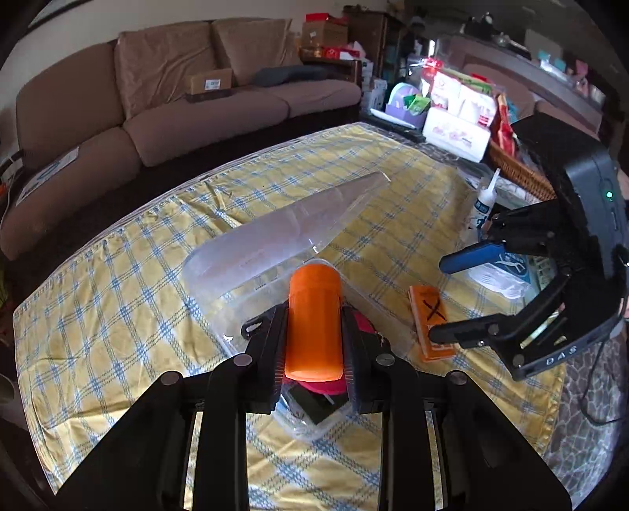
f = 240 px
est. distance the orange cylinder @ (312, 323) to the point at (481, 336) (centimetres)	10.3
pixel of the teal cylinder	Not in frame.
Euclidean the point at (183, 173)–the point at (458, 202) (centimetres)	79.9
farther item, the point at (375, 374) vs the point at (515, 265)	point at (515, 265)
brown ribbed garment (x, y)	Brown ribbed garment not visible.
